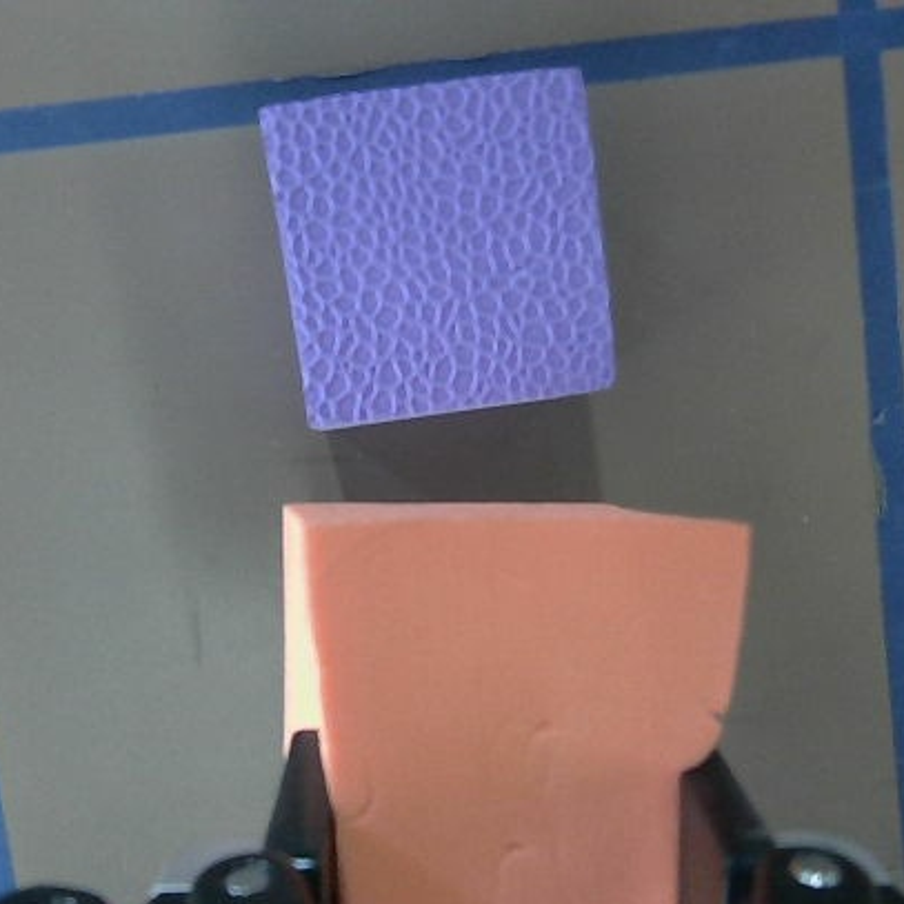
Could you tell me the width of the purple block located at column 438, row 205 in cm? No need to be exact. 6 cm
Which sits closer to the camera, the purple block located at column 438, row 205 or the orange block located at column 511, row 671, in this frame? the orange block
